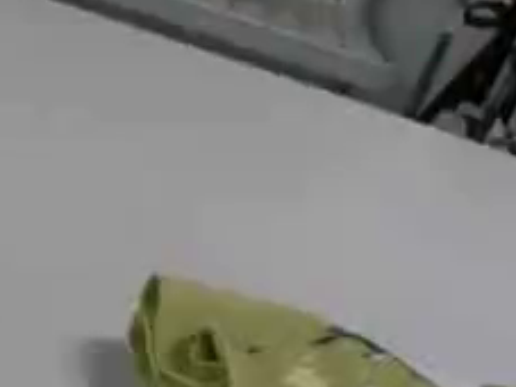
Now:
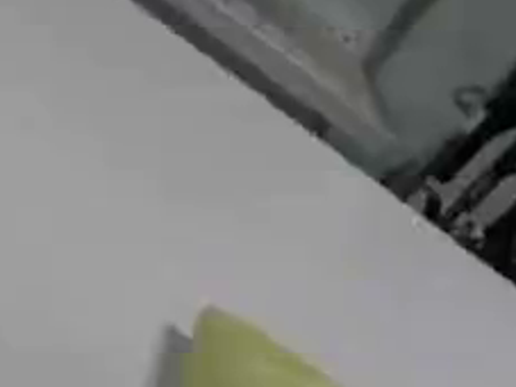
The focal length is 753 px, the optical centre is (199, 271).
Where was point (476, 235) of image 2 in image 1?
[514, 141]
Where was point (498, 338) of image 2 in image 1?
[459, 188]
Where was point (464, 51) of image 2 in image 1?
out of view
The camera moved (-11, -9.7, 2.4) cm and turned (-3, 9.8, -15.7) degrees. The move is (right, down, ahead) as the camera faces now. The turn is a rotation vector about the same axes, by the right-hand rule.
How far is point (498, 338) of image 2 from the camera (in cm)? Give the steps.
Same point in image 1: (459, 188)
Lens distortion: small
With the camera's turn undone = (459, 188) rotated by (3, -9.8, 15.7) degrees = (341, 206)
Shift in x = 341 - 498 = -157 px
Pixels from centre = 341 - 199 = 142 px
Depth = (focal length * move right - pixels from centre * move ahead) / shift = (753 * (-11) - 142 * 2.4) / (-157) = (-8283 - 340.8) / (-157) = -8623.8 / (-157) = 54.9 cm
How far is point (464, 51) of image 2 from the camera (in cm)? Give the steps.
Same point in image 1: out of view, so can't triangulate
Depth ~ 106.7 cm
